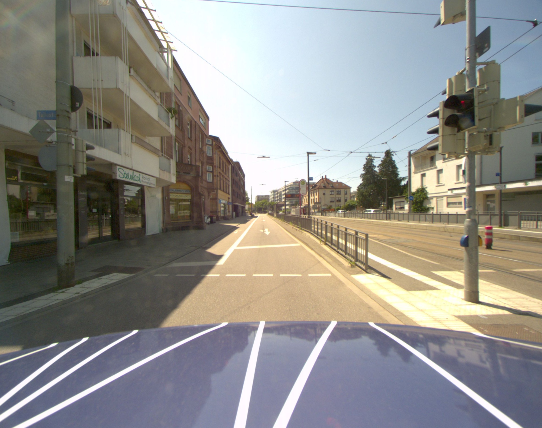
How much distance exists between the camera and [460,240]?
10.7 m

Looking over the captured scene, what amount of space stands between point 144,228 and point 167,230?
8.72 ft

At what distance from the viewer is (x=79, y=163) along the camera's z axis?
15.2ft

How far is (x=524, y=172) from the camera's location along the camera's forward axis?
80.1 ft

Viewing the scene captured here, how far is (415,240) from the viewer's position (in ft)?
35.9

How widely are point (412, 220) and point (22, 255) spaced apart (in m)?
24.9

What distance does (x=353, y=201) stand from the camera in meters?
80.1

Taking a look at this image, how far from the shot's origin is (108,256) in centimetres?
775

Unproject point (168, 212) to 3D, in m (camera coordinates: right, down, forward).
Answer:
(-7.89, -0.09, 15.84)

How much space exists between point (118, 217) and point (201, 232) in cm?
706

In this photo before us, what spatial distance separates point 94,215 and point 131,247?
2038 millimetres

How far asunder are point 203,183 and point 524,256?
984 inches

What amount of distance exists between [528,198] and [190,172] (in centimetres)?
3098

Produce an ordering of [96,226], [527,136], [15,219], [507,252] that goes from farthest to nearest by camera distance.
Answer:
[527,136] > [96,226] > [507,252] > [15,219]

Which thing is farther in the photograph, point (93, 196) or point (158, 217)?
point (158, 217)

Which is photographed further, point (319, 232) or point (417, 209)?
point (417, 209)

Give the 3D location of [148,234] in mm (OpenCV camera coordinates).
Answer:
(-7732, 1298, 12907)

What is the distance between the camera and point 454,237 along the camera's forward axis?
12024mm

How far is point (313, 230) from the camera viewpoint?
34.4ft

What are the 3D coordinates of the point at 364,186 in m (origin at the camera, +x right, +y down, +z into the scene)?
(24.08, -7.09, 56.30)

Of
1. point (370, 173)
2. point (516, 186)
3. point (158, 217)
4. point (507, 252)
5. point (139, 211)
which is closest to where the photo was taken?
point (507, 252)

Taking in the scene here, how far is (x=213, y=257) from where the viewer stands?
813cm

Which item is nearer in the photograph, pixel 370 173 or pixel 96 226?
pixel 96 226
